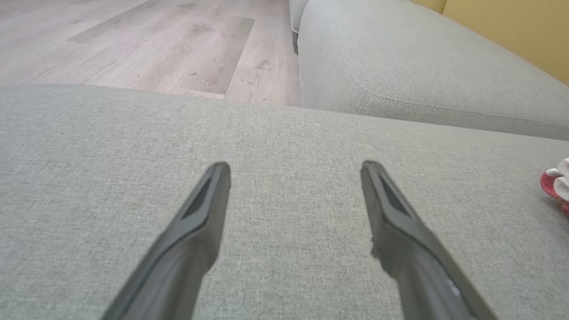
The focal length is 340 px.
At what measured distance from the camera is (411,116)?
20.72 inches

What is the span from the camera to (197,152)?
25.7cm

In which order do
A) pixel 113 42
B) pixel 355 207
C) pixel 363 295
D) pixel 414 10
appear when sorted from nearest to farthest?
pixel 363 295 → pixel 355 207 → pixel 414 10 → pixel 113 42

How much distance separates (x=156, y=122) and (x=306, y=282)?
0.196 meters

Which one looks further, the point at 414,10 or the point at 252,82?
the point at 252,82

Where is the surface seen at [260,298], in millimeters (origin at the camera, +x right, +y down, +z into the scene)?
(-12, 66, 163)

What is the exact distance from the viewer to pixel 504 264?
0.196 m

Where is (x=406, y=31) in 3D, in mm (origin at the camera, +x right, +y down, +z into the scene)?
(302, -318, 805)

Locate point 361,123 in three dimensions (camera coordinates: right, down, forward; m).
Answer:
(0.081, -0.039, 0.349)

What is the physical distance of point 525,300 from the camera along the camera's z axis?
17.8cm

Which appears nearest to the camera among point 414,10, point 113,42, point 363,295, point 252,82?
point 363,295

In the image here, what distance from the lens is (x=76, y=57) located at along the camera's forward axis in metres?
1.275

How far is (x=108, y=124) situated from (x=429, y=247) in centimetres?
27.7

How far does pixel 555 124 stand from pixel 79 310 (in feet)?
2.275

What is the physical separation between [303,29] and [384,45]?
25.87 inches

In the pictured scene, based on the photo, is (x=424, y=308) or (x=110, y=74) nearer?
(x=424, y=308)

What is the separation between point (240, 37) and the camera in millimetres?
1789

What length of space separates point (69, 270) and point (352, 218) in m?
0.156

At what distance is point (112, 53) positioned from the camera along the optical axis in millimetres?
1351

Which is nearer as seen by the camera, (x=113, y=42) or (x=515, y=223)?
(x=515, y=223)

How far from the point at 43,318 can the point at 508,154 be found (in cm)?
37.8

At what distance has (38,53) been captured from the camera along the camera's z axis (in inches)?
49.34

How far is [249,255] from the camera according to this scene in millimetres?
182
